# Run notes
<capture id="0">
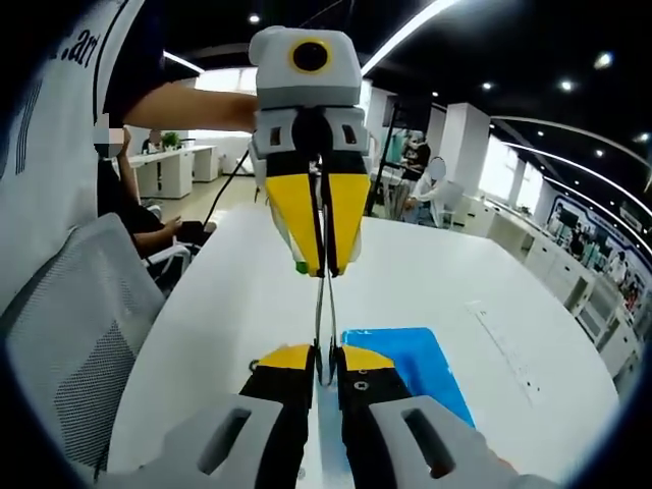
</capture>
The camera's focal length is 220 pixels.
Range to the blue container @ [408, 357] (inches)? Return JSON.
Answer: {"value_in": 10.0}
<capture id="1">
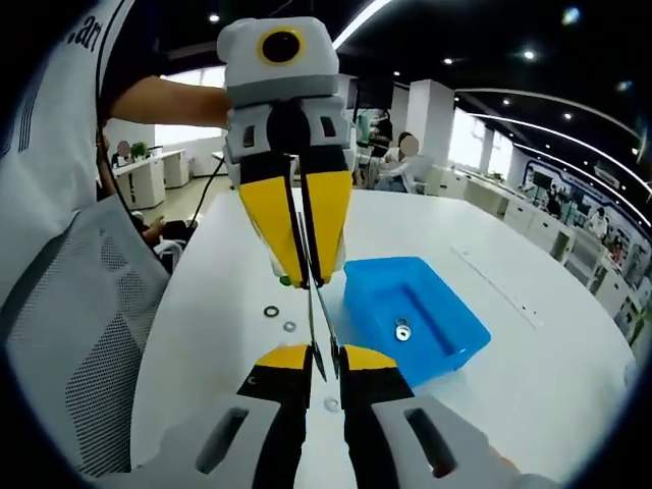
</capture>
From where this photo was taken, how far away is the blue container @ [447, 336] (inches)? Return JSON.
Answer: {"value_in": 8.8}
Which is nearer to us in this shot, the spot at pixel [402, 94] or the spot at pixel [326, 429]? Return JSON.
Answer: {"value": "spot at pixel [326, 429]"}
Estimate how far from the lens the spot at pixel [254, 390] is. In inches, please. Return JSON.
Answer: {"value_in": 2.5}
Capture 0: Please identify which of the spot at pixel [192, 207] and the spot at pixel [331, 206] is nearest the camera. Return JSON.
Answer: {"value": "spot at pixel [331, 206]"}
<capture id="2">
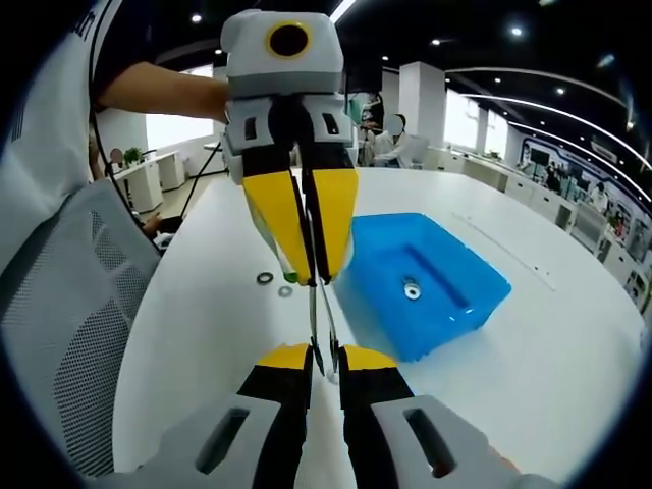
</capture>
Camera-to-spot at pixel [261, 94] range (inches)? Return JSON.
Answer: {"value_in": 4.5}
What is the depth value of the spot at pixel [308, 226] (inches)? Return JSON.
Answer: {"value_in": 3.4}
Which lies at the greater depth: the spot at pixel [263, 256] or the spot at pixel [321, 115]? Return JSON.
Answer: {"value": "spot at pixel [263, 256]"}
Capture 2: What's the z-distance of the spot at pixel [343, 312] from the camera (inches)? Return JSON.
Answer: {"value_in": 7.8}
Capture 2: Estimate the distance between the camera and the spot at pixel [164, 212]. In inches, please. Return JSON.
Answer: {"value_in": 90.4}
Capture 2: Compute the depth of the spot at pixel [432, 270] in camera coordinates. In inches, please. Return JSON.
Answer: {"value_in": 9.7}
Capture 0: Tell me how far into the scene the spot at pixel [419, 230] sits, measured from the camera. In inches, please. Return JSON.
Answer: {"value_in": 29.6}
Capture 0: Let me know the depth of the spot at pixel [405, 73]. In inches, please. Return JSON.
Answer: {"value_in": 104.7}
